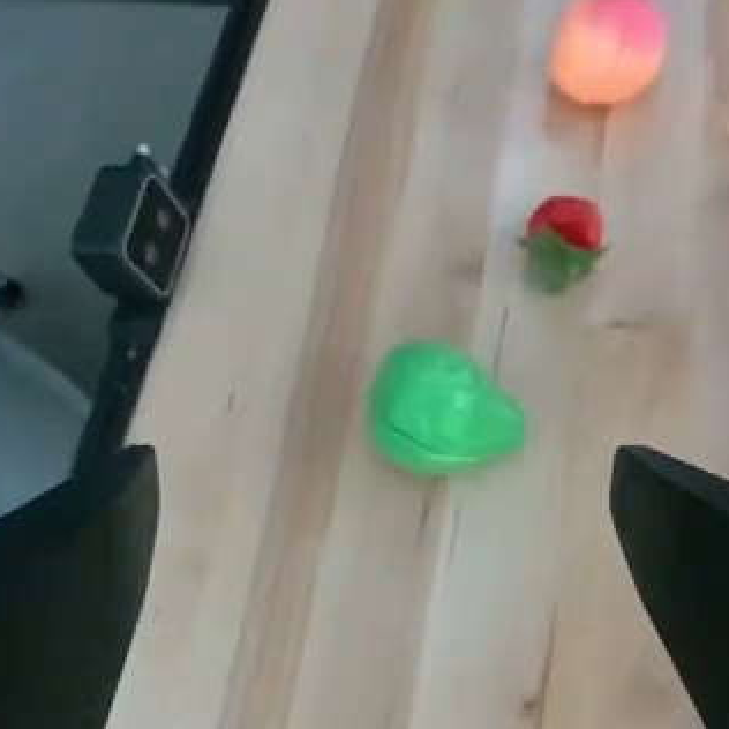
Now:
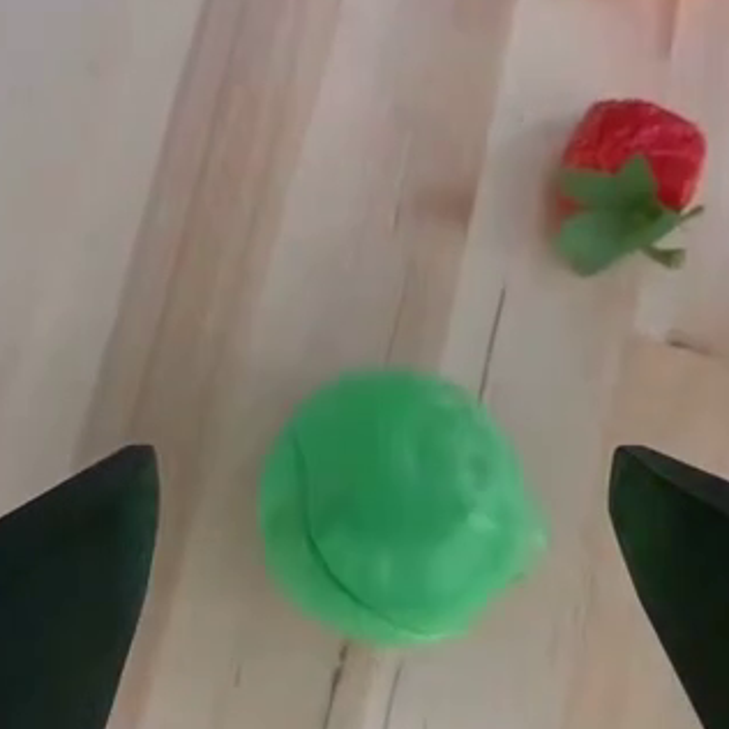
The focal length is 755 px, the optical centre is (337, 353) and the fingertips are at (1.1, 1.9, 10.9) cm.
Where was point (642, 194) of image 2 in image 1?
[558, 246]
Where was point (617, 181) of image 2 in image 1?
[542, 241]
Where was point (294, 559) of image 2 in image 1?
[381, 431]
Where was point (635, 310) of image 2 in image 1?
[588, 311]
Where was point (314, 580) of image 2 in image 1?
[392, 433]
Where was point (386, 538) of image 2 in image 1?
[422, 408]
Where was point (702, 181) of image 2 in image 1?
[606, 232]
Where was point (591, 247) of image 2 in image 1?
[551, 278]
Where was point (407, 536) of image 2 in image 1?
[431, 406]
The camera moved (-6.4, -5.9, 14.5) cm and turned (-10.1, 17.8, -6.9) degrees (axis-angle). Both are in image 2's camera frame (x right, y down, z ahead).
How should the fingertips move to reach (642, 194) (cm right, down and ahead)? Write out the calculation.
Match in image 1: (558, 246)
Lens distortion: small
Corrected for the turn = (558, 246) rotated by (10.1, -17.8, 6.9) degrees = (340, 126)
Parallax in x = 340 − 642 = -302 px
Pixels from centre = 340 − 337 = 3 px
Depth = (focal length × move right − pixels from centre × move ahead) / parallax = (755 × (-6.4) − 3 × 14.5) / (-302) = (-4832 − 43.5) / (-302) = -4875.5 / (-302) = 16.1 cm
Right of the camera = (x − centre x) × depth / focal length = (642 − 337) × 16.1 / 755 = 6.5 cm
Down from the camera = (y − centre y) × depth / focal length = (194 − 353) × 16.1 / 755 = -3.4 cm
From the fingertips = (right, down, depth) − fingertips = (6.5, -3.4, 16.1) − (1.1, 1.9, 10.9) = (5.4, -5.3, 5.2) cm
Between the fingers? no
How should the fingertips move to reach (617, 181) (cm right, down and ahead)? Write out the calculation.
Match in image 1: (542, 241)
Lens distortion: small
Corrected for the turn = (542, 241) rotated by (10.1, -17.8, 6.9) degrees = (326, 118)
Parallax in x = 326 − 617 = -291 px
Pixels from centre = 326 − 337 = -11 px
Depth = (focal length × move right − pixels from centre × move ahead) / parallax = (755 × (-6.4) − (-11) × 14.5) / (-291) = (-4832 − (-159.5)) / (-291) = -4672.5 / (-291) = 16.1 cm
Right of the camera = (x − centre x) × depth / focal length = (617 − 337) × 16.1 / 755 = 6.0 cm
Down from the camera = (y − centre y) × depth / focal length = (181 − 353) × 16.1 / 755 = -3.7 cm
From the fingertips = (right, down, depth) − fingertips = (6.0, -3.7, 16.1) − (1.1, 1.9, 10.9) = (4.9, -5.6, 5.2) cm
Between the fingers? no
